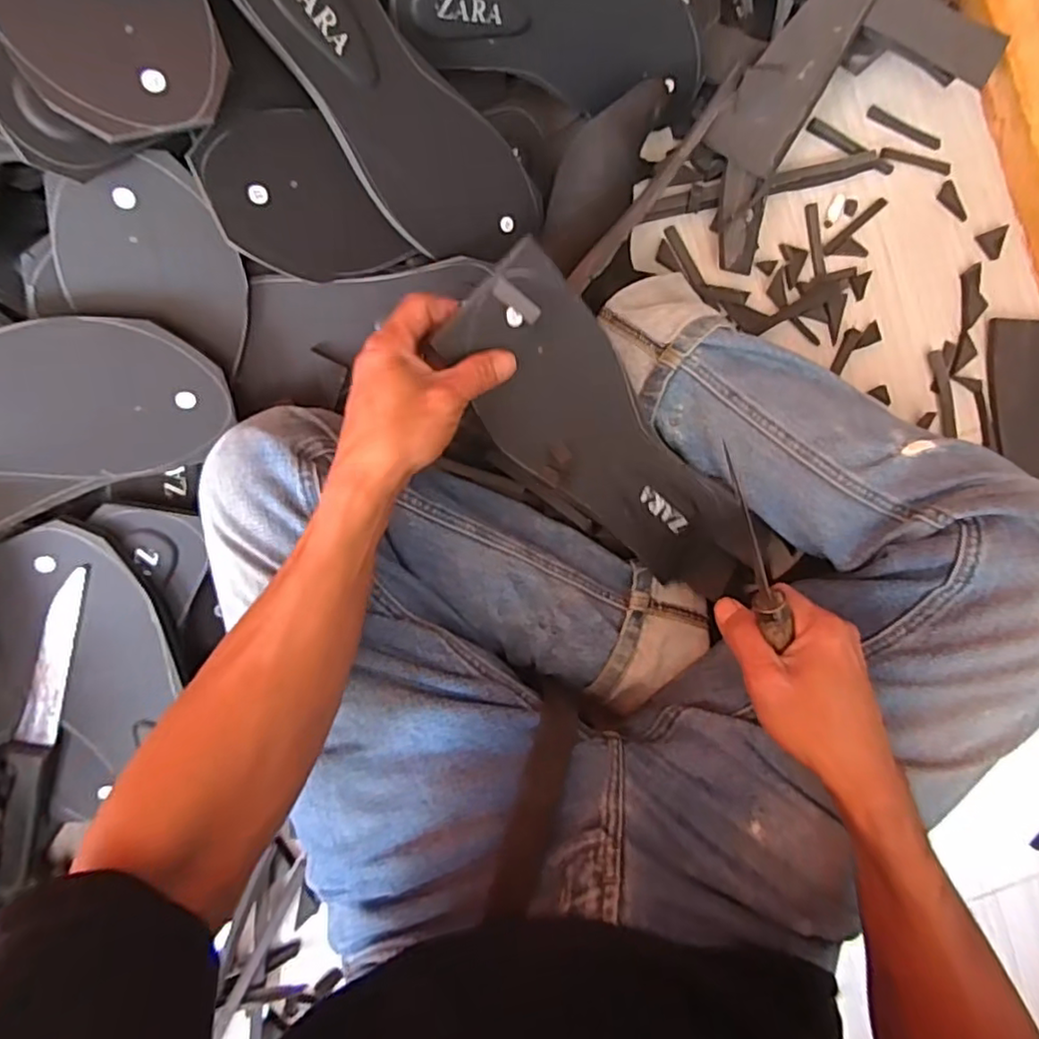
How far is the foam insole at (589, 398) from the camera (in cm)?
44.0
